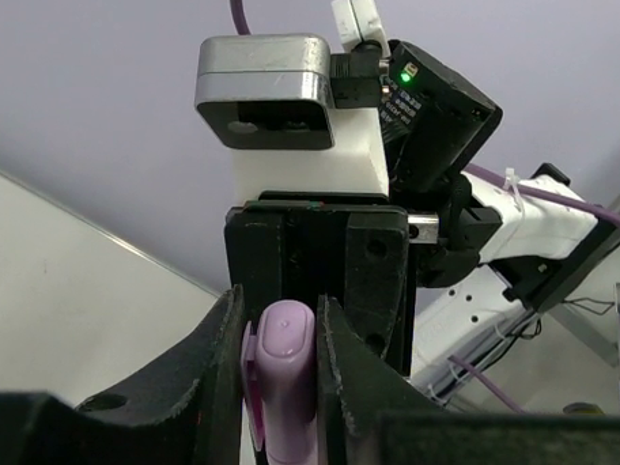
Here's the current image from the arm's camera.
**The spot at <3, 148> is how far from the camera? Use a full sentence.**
The spot at <3, 148> appears at a camera distance of 0.791 m.

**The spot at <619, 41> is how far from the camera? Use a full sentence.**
The spot at <619, 41> appears at a camera distance of 0.698 m.

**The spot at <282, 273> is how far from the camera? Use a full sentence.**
The spot at <282, 273> appears at a camera distance of 0.193 m.

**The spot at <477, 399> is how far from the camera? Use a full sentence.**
The spot at <477, 399> appears at a camera distance of 0.898 m.

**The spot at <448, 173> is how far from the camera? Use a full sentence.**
The spot at <448, 173> appears at a camera distance of 0.278 m.

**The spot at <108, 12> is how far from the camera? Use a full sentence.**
The spot at <108, 12> appears at a camera distance of 0.702 m.

